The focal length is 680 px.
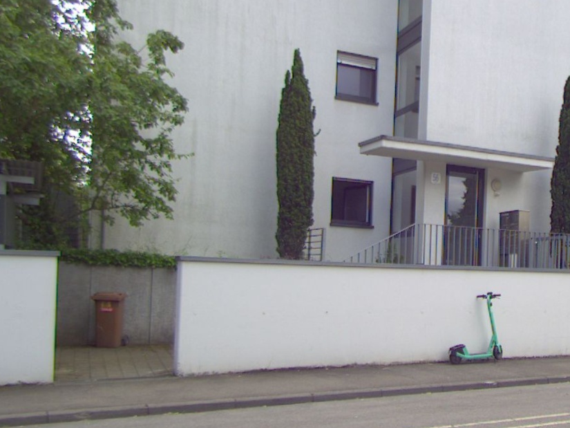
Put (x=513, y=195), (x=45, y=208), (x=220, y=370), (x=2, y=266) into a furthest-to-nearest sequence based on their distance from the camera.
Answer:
(x=513, y=195)
(x=45, y=208)
(x=220, y=370)
(x=2, y=266)

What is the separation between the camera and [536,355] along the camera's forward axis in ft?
38.6

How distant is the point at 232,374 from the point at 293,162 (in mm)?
5942

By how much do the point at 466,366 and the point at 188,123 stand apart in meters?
8.08

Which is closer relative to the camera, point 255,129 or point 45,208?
point 45,208

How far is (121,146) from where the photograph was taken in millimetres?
12898

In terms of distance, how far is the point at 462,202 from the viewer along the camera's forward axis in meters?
18.1

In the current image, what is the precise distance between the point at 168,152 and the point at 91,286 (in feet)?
9.04

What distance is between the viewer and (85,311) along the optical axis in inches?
507

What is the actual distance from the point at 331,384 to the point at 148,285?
5.14 metres

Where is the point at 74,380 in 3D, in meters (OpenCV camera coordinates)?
(-2.63, 2.07, 9.32)

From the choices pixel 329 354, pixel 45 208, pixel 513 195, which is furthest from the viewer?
pixel 513 195

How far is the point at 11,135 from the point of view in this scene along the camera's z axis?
12.9 m

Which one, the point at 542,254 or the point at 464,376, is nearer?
the point at 464,376

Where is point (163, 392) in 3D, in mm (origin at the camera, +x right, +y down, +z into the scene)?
(-1454, 2104, 8671)

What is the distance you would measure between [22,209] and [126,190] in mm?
2257

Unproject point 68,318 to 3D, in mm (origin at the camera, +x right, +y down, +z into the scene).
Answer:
(-3676, 1778, 12786)

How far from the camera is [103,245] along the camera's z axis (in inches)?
588

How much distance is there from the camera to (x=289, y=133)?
579 inches

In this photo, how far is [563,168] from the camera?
14.5 metres

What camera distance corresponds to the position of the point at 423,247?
48.3 ft

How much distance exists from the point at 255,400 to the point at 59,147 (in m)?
6.00

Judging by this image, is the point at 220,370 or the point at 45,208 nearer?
the point at 220,370
